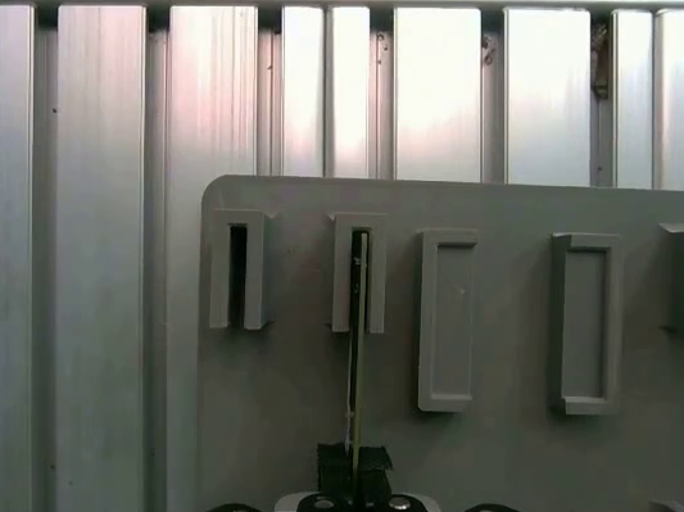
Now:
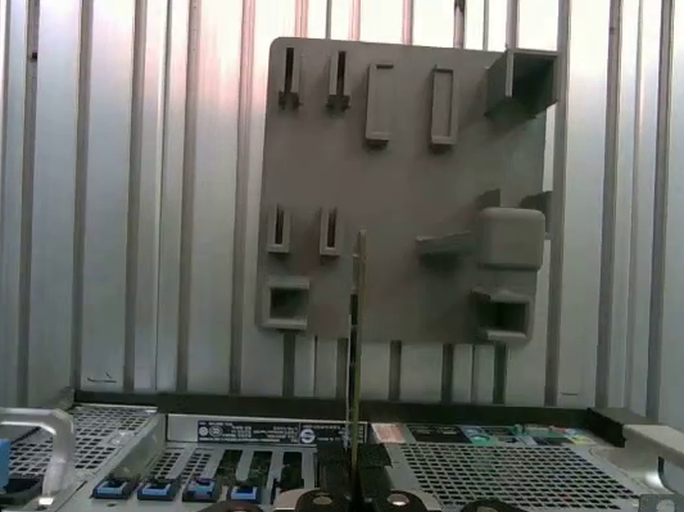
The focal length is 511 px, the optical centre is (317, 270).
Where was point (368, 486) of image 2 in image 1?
on the gripper
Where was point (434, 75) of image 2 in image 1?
[563, 255]
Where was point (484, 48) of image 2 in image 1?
[654, 176]
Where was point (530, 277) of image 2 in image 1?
out of view
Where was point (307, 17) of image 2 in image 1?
[281, 122]
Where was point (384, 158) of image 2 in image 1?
[454, 430]
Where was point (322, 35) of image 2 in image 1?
[315, 159]
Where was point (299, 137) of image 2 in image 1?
[270, 392]
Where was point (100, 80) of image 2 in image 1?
out of view
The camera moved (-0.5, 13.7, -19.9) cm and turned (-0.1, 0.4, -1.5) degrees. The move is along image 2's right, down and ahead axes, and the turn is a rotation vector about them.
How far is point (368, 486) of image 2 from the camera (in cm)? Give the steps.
In image 1: it moves with the camera, so can't triangulate
Estimated depth ≈ 12.8 cm
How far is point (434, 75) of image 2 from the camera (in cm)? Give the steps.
In image 1: (563, 255)
Lens distortion: small
With the camera's turn undone = (563, 255) rotated by (0.1, -0.4, 1.5) degrees = (559, 261)
Disparity in y = 261 - 75 = 186 px
Pixels from centre = 261 - 270 = -9 px
Depth = (focal length * move down - pixels from centre * move ahead) / disparity = (511 * 13.7 - (-9) * (-19.9)) / 186 = (7000.7 - 179.1) / 186 = 6821.6 / 186 = 36.7 cm
